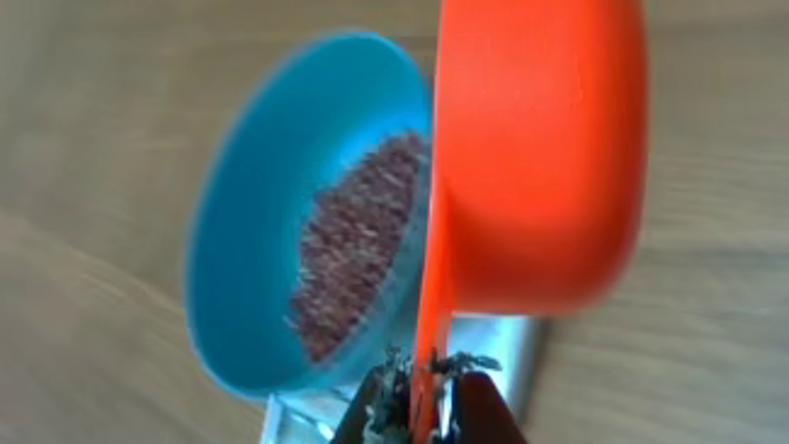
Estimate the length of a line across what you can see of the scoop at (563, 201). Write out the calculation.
True size: about 2.8 cm
Endpoints: (434, 191), (640, 207)
Size in pixels = sqrt((640 - 434)^2 + (207 - 191)^2) = 207 px
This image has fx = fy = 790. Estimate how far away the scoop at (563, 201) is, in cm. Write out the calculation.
Distance from the camera = focal length * true size / size in pixels = 790 * 2.8 / 207 = 10.7 cm
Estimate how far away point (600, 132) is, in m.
0.103
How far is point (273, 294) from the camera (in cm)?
40.5
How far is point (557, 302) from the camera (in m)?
0.112
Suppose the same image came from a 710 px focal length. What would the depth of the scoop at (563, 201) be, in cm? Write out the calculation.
Distance from the camera = focal length * true size / size in pixels = 710 * 2.8 / 207 = 9.6 cm
